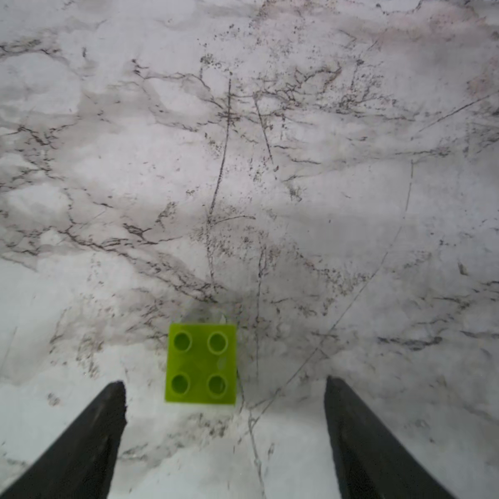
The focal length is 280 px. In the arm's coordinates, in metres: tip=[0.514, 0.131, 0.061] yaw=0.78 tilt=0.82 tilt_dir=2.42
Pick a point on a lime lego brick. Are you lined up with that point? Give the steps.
Lime lego brick: at (201, 354)
Spot straight below the gripper: (229, 390)
Error right in the image: about -0.014 m
Error up in the image: about 0.013 m
Image right, in the arm's axes = (cos(yaw), sin(yaw)) = (cos(0.78), sin(0.78)) = (0.711, 0.703)
Image up, in the arm's axes = (-sin(yaw), cos(yaw)) = (-0.703, 0.711)
Move = error right * image right + error up * image up = -0.014 * (0.711, 0.703) + 0.013 * (-0.703, 0.711) = (-0.019, -0.001) m
Goal = tip + move = (0.514, 0.131) + (-0.019, -0.001) = (0.495, 0.130) m
Length of the move = sqrt((-0.019)^2 + (-0.001)^2) = 0.019 m
Lined up (within 0.02 m)? 0.019 < 0.02, so yes
